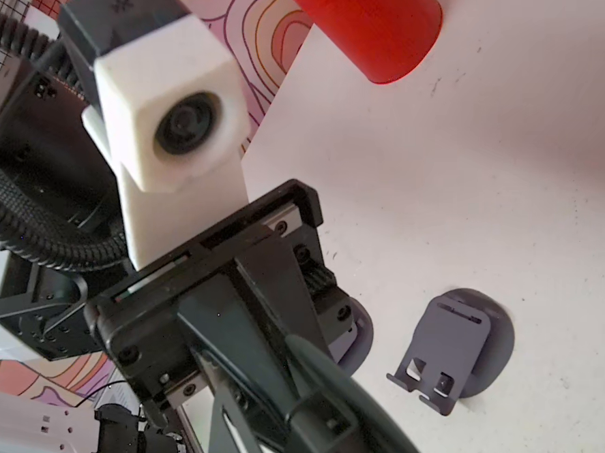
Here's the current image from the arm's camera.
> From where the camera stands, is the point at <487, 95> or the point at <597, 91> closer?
the point at <597, 91>
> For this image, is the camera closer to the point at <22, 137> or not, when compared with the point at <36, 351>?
yes
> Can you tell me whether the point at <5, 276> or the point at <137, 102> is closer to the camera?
the point at <137, 102>
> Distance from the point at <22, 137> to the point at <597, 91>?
16.8 in
